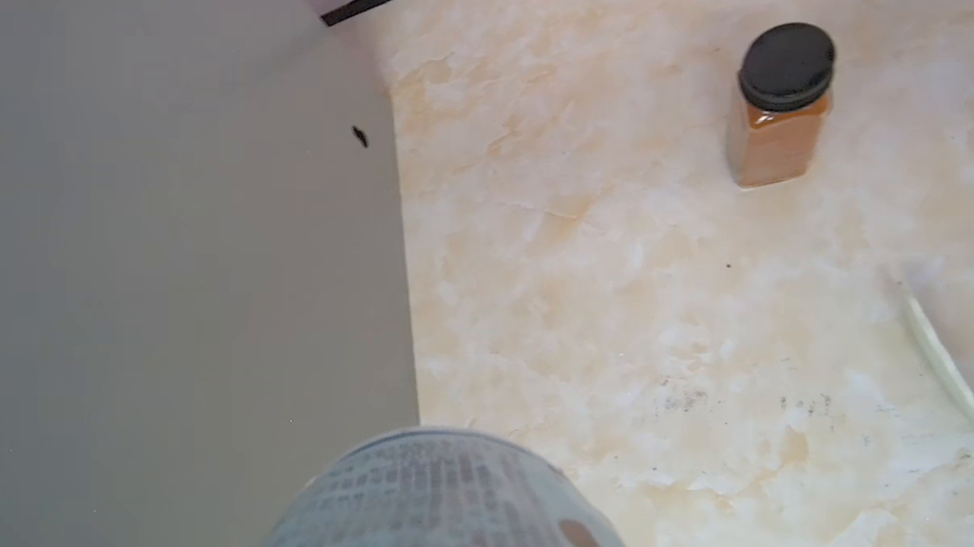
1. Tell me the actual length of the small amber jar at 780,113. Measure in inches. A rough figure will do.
Estimated 4 in.
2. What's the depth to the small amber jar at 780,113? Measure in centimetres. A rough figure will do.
I'd say 30 cm.
